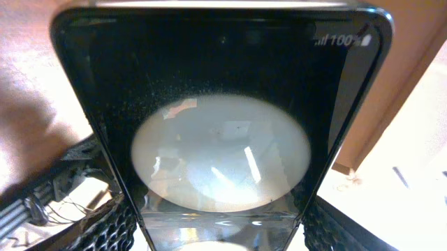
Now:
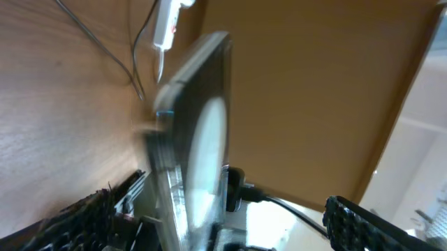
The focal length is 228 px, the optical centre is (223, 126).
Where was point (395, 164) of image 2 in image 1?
[431, 122]
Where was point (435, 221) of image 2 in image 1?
out of view
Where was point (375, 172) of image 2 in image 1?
[387, 129]
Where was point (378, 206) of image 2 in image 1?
[401, 164]
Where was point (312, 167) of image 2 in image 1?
hidden
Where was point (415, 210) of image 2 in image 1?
[443, 172]
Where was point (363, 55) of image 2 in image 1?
out of view
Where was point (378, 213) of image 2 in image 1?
[400, 171]
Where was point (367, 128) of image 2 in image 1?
[387, 79]
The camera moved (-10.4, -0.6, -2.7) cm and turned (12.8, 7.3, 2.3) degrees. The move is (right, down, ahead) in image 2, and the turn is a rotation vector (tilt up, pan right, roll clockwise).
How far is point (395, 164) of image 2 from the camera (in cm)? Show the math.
Same point in image 1: (431, 122)
Lens distortion: small
With the camera's turn undone = (431, 122) rotated by (-12.8, -7.3, -2.3) degrees = (387, 164)
Parallax in x = 387 - 395 = -8 px, too small to triangulate
Depth ~ 236.4 cm
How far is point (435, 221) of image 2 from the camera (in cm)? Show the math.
Same point in image 1: out of view, so can't triangulate
Depth ~ 198.4 cm
